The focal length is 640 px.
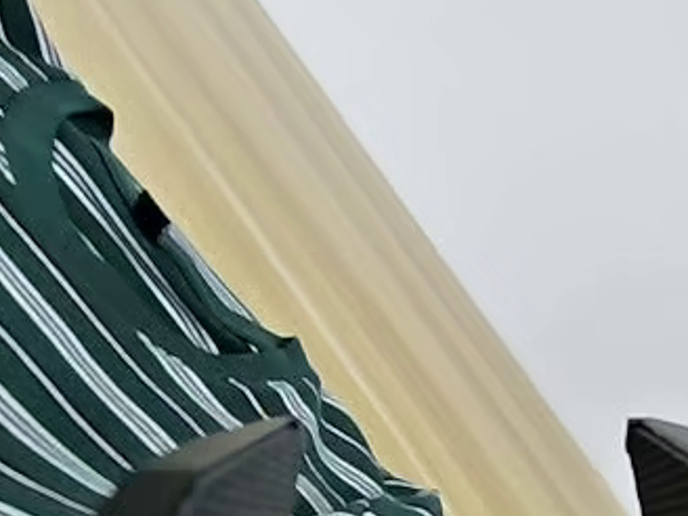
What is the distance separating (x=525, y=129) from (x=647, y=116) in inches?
4.24

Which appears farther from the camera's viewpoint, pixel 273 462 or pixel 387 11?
pixel 387 11

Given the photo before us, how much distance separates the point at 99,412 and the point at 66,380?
0.014 m

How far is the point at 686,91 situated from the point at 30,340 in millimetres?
575

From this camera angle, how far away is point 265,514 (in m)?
0.084

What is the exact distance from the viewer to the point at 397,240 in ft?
1.956

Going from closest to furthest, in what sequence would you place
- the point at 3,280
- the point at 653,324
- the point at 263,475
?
the point at 263,475, the point at 3,280, the point at 653,324

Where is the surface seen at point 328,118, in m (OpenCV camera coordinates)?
(-0.013, -0.132, 0.666)

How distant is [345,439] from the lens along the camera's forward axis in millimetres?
299

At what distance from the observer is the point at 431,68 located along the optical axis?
66.4cm

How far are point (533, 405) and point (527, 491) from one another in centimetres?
15.2

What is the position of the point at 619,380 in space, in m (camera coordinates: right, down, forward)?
(0.265, 0.115, 0.582)

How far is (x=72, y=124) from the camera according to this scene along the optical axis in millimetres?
295

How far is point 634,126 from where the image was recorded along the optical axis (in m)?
0.593

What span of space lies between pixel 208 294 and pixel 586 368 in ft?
1.423

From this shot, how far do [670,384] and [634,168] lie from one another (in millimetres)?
203

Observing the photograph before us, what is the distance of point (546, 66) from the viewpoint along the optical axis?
62.4cm

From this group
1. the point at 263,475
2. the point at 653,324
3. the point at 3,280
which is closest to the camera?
the point at 263,475

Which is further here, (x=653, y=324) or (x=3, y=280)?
(x=653, y=324)

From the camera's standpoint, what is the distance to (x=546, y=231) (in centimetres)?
61.5

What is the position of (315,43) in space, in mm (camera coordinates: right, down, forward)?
(-26, -211, 708)

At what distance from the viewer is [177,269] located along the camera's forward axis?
283mm
